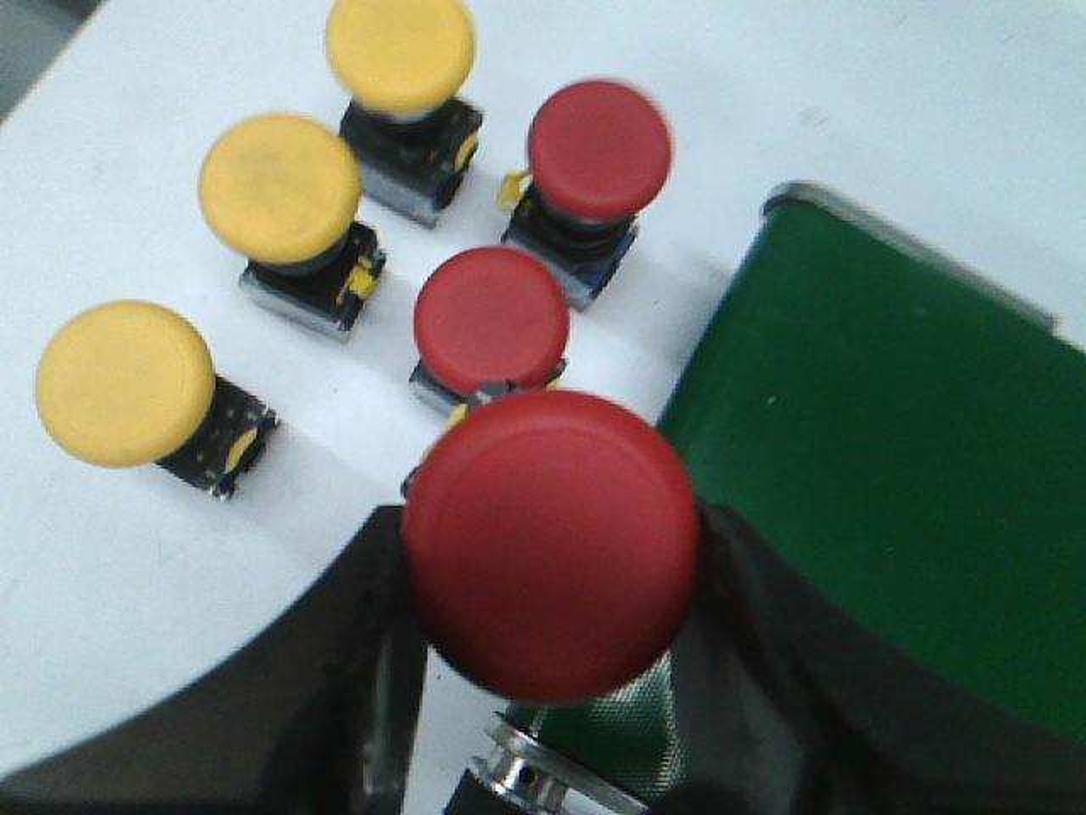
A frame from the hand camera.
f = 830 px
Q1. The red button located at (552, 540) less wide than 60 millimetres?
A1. Yes

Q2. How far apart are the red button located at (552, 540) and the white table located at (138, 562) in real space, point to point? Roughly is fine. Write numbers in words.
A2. One hundred ninety-four millimetres

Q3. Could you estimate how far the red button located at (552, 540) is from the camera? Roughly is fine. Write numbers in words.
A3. One hundred seven millimetres

